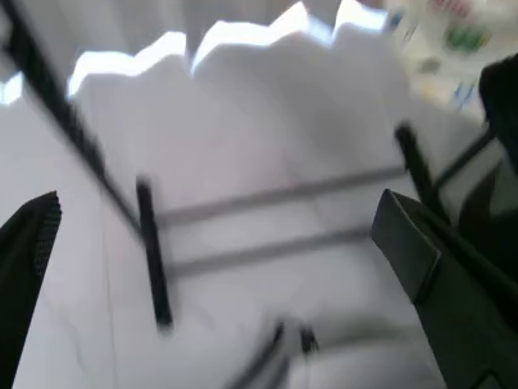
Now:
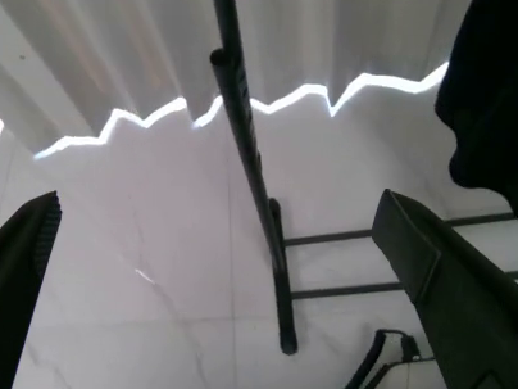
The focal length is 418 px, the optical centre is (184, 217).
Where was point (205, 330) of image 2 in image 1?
[82, 311]
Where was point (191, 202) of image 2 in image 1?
[60, 182]
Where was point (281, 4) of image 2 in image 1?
out of view
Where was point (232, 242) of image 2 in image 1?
[104, 219]
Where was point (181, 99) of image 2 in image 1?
hidden
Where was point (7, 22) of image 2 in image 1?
out of view
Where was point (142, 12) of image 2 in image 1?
out of view
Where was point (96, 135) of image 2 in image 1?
out of view
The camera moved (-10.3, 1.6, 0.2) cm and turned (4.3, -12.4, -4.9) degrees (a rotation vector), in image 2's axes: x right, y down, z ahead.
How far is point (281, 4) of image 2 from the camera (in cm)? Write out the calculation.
Match in image 1: out of view, so can't triangulate
Depth: about 101.5 cm
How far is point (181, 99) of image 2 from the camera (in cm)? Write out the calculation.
Match in image 1: hidden, so can't triangulate
Depth: about 131.8 cm
